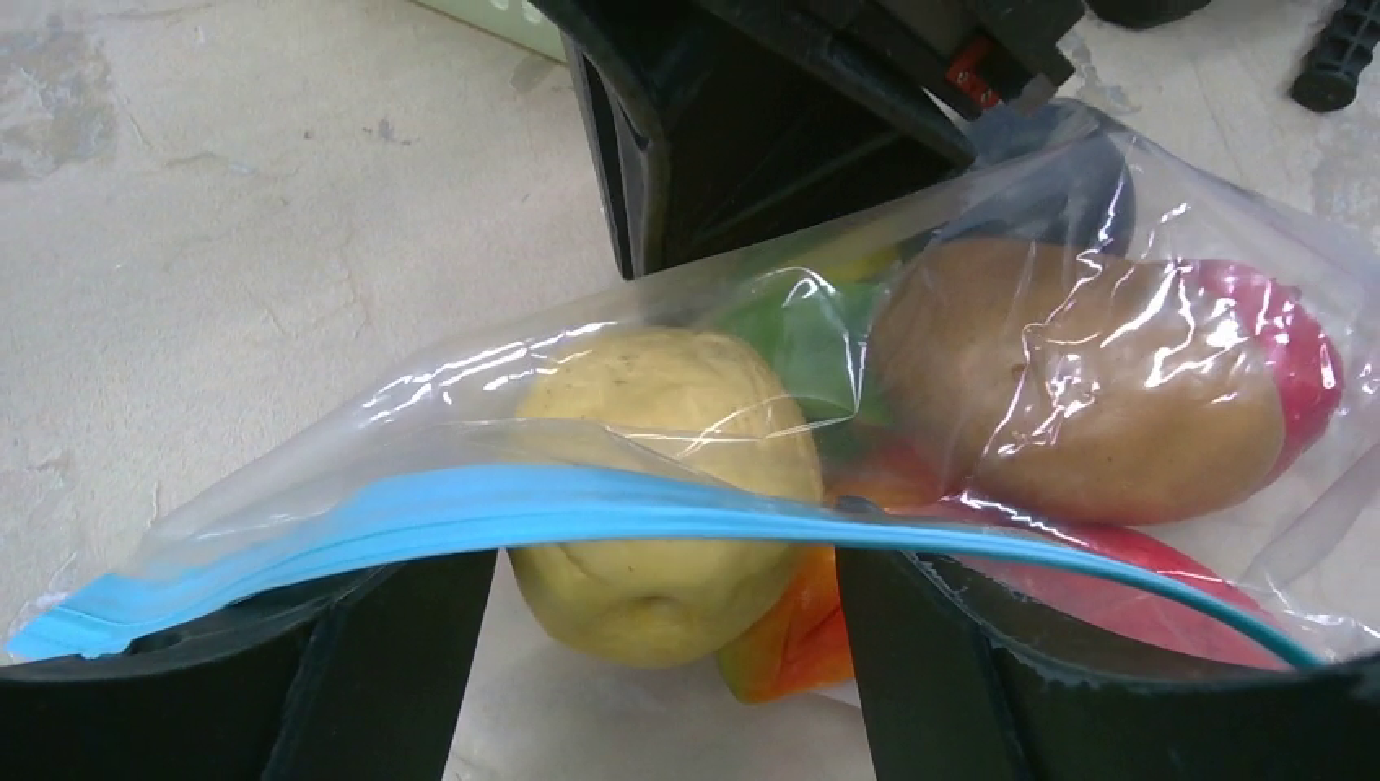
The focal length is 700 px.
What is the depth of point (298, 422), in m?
0.222
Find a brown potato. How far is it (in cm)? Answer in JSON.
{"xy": [1079, 391], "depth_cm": 17.4}
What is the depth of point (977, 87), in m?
0.109
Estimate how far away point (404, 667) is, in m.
0.101
